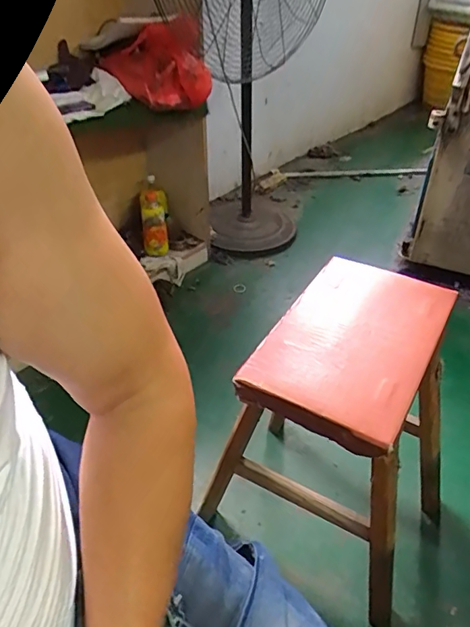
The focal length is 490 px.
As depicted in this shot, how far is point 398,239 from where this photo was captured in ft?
6.565

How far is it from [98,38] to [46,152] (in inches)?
55.55

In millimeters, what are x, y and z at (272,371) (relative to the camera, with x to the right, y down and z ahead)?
(52, 81, 682)

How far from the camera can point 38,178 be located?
0.248 metres

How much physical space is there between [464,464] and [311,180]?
1.844m

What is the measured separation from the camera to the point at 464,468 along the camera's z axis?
1133mm

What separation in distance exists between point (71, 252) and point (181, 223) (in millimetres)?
1643

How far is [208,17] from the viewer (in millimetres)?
1464

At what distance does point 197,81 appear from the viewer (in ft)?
4.495

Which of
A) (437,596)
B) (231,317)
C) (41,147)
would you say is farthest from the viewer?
(231,317)

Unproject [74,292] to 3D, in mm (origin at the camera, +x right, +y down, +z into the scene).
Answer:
(-90, -12, 274)

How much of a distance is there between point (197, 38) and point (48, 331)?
131.8cm

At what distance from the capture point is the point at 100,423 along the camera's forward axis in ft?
1.206

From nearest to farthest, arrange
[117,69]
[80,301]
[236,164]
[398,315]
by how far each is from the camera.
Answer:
[80,301] → [398,315] → [117,69] → [236,164]

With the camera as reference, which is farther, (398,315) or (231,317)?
(231,317)

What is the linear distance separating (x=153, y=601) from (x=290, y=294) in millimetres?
1397

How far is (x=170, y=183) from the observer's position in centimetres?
182.1

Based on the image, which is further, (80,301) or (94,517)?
(94,517)

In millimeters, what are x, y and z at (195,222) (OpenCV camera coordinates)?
(-147, -341, 1839)

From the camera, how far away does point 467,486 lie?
3.582ft

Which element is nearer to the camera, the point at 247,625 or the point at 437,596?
the point at 247,625

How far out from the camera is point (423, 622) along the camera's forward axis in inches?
34.64

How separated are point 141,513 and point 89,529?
45mm
